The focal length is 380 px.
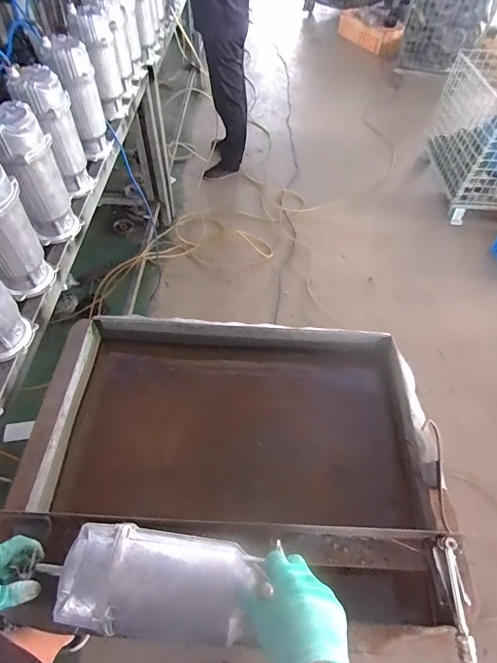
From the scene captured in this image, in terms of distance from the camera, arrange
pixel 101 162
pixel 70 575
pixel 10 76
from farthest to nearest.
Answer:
pixel 101 162, pixel 10 76, pixel 70 575

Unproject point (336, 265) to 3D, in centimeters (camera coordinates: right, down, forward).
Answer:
(49.5, -37.0, 221.1)

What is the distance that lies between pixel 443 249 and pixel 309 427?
201.0 centimetres

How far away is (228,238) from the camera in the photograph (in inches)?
92.88

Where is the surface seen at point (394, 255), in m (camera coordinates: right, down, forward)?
(0.863, -0.446, 2.333)

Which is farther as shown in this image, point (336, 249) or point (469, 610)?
point (336, 249)

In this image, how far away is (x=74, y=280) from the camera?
209.0cm

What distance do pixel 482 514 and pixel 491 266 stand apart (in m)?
1.519

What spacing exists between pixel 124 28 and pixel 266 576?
1.799 metres

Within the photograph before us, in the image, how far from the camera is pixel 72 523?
612mm

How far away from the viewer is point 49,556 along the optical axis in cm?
58.5

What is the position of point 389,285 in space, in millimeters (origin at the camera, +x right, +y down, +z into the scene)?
(778, -253, 2160)

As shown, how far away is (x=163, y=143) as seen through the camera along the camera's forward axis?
2054 millimetres

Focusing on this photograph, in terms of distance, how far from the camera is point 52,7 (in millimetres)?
1702

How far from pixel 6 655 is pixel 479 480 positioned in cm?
164.7

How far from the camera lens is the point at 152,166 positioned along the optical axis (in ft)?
6.879

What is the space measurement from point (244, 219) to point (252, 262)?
0.376m

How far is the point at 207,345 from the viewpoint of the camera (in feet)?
3.142

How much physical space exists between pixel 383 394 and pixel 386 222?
6.356ft

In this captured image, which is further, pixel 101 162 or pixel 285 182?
pixel 285 182

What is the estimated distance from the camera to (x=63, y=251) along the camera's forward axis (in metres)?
1.020

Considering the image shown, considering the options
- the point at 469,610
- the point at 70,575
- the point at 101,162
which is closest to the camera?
the point at 70,575

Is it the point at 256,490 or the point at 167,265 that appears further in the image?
the point at 167,265
